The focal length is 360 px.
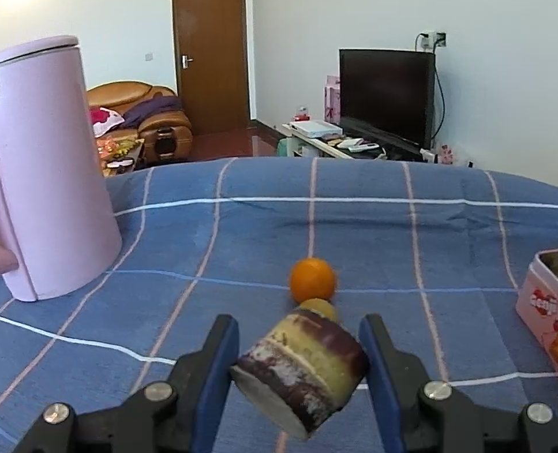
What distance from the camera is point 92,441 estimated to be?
0.201ft

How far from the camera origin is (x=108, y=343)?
0.706ft

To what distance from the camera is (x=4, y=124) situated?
7.88 inches

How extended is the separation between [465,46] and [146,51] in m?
3.517

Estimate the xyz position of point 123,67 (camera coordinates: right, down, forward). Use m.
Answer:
(-1.815, -1.829, 3.509)

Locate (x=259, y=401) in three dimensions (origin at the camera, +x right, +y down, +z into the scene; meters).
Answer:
(-0.006, 0.052, 0.096)

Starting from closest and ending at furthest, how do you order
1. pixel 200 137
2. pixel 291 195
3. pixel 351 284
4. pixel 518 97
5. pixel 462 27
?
pixel 351 284
pixel 291 195
pixel 518 97
pixel 462 27
pixel 200 137

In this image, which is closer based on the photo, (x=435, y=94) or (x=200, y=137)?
(x=435, y=94)

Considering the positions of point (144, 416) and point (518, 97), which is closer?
point (144, 416)

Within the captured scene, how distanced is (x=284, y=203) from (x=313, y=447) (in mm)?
216

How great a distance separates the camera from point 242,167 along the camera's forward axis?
1.154ft

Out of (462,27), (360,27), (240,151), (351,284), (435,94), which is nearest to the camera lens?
(351,284)

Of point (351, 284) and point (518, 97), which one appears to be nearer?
point (351, 284)

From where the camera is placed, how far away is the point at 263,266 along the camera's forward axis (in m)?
0.294

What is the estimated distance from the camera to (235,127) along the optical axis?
4.334 meters

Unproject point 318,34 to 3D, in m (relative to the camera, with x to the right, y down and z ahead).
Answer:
(0.286, -1.485, 2.440)

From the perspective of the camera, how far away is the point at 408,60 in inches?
55.79

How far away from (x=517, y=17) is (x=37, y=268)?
155.4 cm

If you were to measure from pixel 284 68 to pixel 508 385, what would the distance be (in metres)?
3.441

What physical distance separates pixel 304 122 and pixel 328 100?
239mm

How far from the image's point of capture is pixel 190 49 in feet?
12.238

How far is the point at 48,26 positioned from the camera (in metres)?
2.944

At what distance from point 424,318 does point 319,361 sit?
0.167 metres
